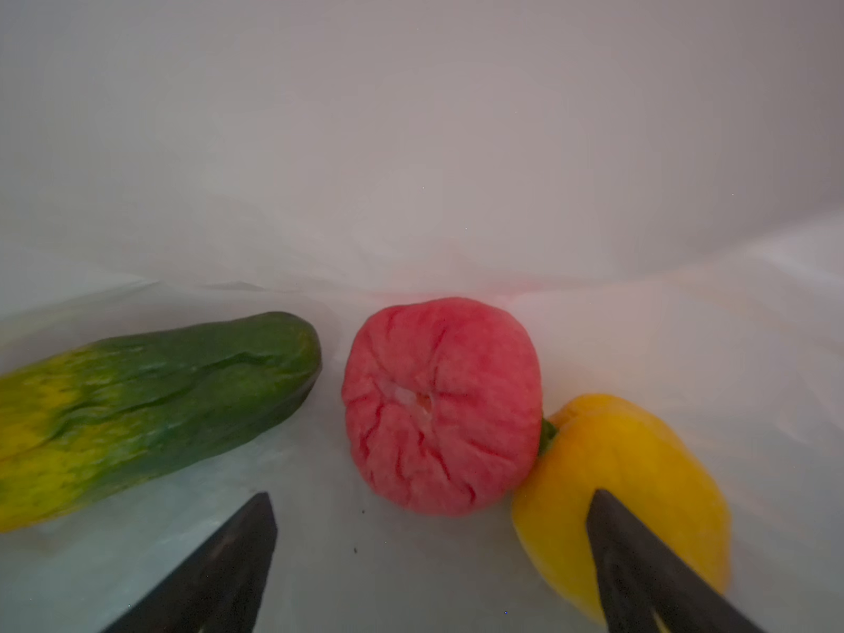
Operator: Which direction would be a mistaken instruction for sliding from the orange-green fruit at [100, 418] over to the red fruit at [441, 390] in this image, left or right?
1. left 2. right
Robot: 1
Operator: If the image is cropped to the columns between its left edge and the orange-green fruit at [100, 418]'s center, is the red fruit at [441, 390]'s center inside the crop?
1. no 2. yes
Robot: 1
